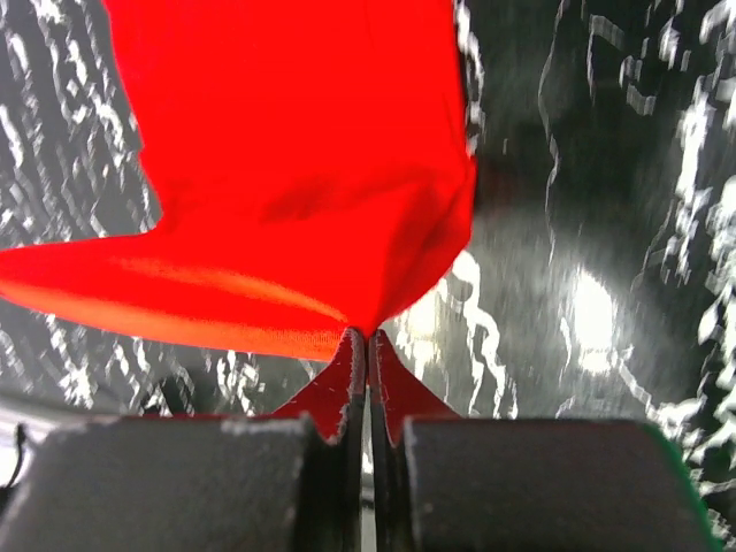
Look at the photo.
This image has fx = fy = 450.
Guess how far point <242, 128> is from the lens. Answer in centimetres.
29.2
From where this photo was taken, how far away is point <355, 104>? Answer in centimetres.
25.6
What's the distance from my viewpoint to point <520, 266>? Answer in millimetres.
257
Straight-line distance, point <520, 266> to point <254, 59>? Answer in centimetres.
20.2
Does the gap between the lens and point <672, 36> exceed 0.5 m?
No
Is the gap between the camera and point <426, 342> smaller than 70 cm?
Yes
